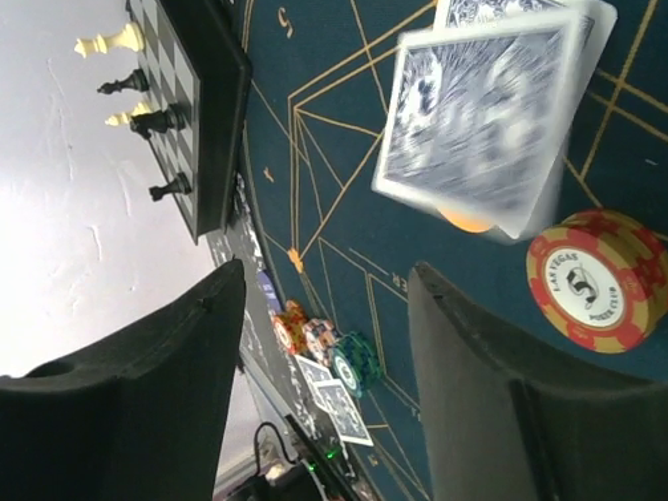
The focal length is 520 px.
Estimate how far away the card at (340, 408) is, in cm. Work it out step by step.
Real size ~ 6.3 cm
Edges: (328, 381), (357, 443)
Apparent size = sqrt((357 - 328)**2 + (443 - 381)**2) = 68 px
Distance = focal length * real size / apparent size = 520 * 6.3 / 68 = 48.2 cm
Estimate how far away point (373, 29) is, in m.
0.226
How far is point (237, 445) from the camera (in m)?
1.028
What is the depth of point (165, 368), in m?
0.075
